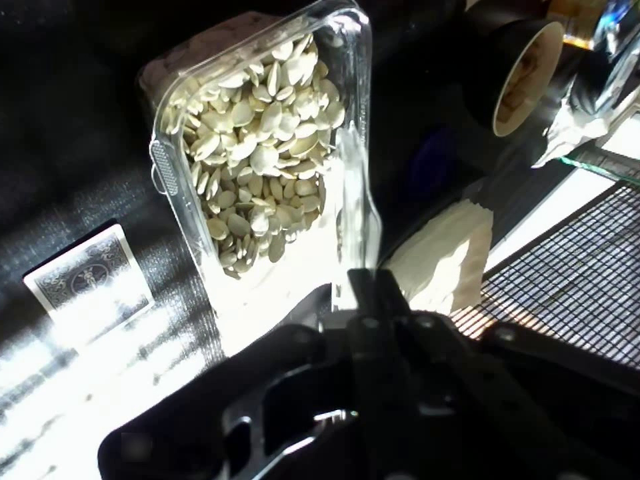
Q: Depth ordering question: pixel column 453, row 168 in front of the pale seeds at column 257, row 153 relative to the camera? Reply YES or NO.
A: NO
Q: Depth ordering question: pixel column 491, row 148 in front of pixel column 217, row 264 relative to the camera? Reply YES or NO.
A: NO
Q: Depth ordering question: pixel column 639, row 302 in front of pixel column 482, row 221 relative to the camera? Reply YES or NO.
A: NO
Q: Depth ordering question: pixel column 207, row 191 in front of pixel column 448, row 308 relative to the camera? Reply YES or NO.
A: YES
